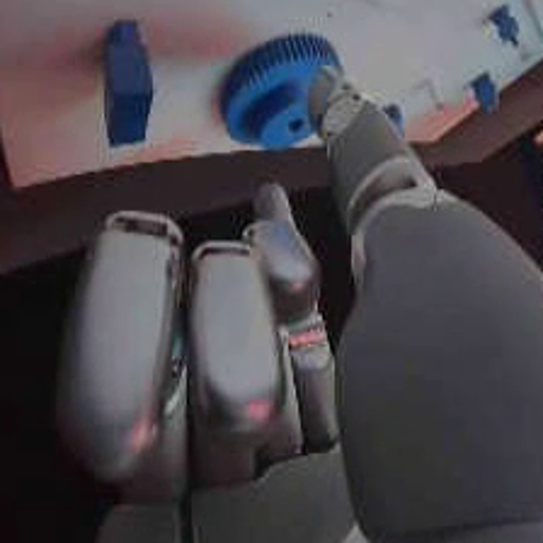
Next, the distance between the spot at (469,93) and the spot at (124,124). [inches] 11.4 inches
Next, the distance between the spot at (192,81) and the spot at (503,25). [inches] 7.0 inches
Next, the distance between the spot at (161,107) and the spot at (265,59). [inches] 1.9 inches
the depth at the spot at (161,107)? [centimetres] 13.5 centimetres
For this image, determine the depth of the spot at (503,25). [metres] 0.140 metres
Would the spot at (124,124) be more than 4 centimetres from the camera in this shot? Yes
